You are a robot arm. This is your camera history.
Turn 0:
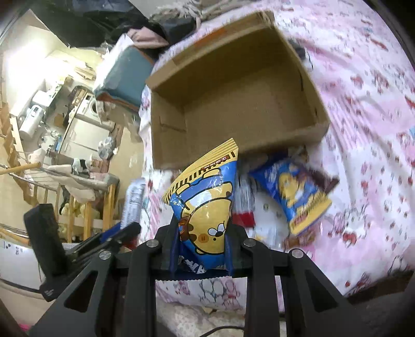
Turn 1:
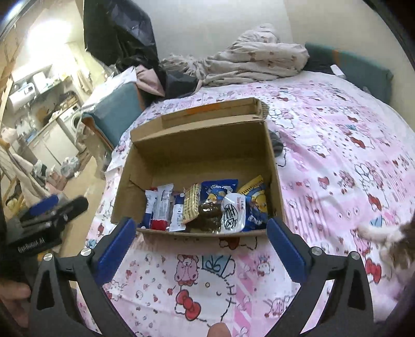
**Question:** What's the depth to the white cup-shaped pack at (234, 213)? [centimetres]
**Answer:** 24.0 centimetres

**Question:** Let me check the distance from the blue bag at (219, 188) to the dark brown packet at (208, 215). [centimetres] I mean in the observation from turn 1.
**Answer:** 5.7 centimetres

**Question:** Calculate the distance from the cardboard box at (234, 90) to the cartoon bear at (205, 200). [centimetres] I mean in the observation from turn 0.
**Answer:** 28.4 centimetres

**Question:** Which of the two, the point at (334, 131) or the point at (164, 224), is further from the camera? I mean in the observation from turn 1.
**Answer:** the point at (334, 131)

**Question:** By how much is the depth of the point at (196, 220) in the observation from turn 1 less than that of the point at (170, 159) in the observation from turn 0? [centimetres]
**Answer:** 4.4 centimetres

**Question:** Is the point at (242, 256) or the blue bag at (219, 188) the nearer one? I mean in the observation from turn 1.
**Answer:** the point at (242, 256)

